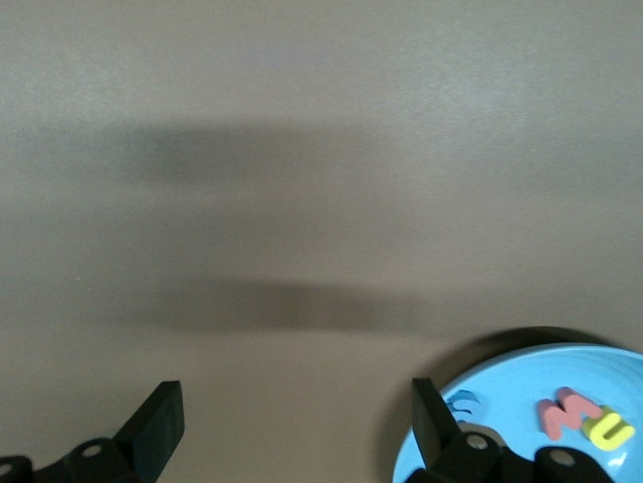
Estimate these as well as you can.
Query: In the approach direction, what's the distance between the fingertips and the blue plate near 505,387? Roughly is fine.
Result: 7 centimeters.
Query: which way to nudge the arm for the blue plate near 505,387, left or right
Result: Right.
